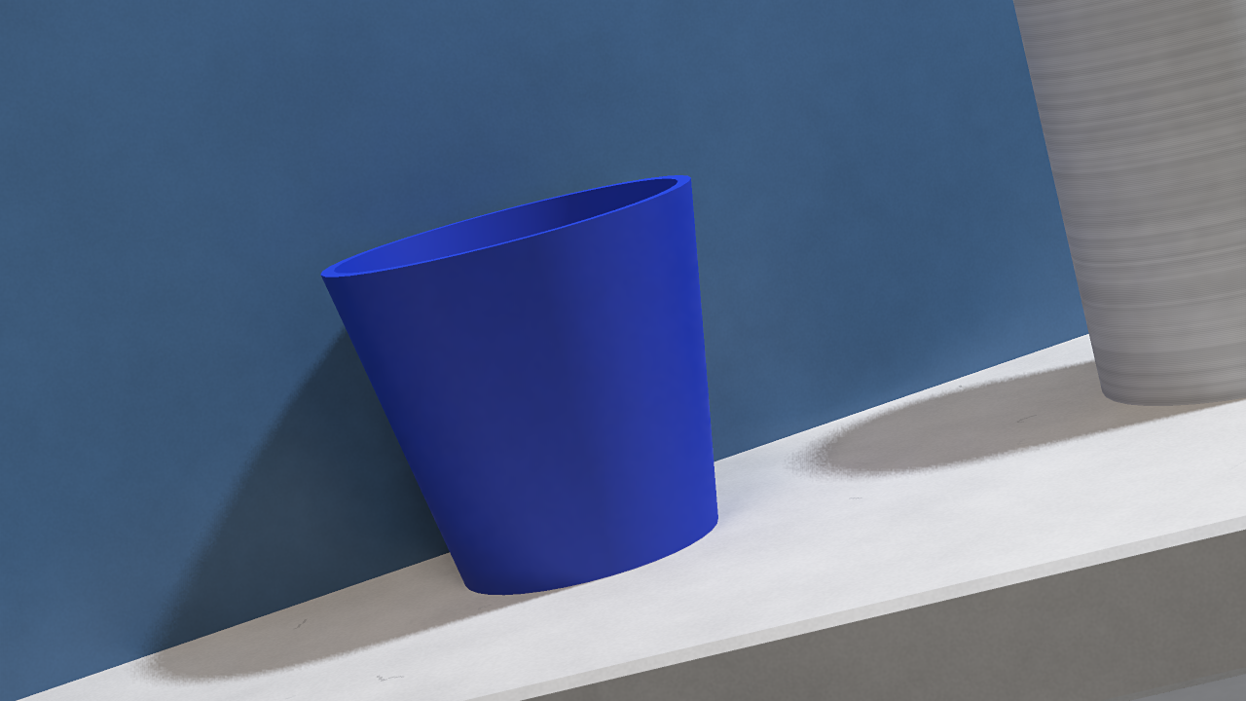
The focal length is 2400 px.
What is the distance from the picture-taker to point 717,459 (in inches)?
24.33

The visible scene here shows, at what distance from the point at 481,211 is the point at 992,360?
0.15 meters

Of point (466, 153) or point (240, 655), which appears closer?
point (240, 655)

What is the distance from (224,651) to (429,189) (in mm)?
122

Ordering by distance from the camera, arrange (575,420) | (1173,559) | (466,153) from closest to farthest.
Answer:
(1173,559) < (575,420) < (466,153)

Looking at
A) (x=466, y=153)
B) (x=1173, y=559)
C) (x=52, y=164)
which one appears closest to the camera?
(x=1173, y=559)

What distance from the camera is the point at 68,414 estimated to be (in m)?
0.56

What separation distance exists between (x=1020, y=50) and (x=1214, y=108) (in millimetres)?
124

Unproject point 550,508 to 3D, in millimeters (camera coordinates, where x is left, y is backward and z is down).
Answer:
(16, -521, 34)

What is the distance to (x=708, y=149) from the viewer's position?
61.3 cm

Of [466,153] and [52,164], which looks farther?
[466,153]

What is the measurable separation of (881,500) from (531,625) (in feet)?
0.28

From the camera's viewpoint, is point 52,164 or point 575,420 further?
point 52,164

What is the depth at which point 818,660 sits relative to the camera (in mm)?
454

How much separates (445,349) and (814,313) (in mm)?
144

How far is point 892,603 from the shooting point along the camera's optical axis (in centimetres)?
45.4

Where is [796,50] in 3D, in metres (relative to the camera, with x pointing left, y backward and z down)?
(-0.045, -0.621, -0.078)

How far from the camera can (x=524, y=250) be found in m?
0.50

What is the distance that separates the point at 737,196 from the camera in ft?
2.02

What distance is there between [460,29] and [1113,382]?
0.18 m

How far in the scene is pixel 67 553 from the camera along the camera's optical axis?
55.7cm

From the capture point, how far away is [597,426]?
1.696ft

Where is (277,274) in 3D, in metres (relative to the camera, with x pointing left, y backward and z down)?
(0.082, -0.572, -0.018)
